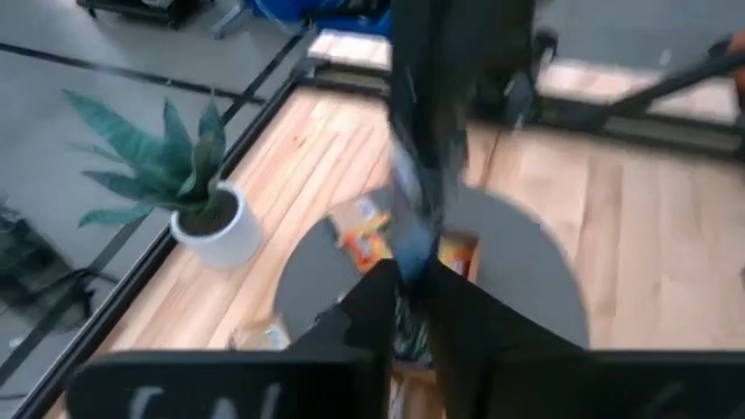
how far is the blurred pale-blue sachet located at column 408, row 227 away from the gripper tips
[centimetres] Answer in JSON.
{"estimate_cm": 2.6}
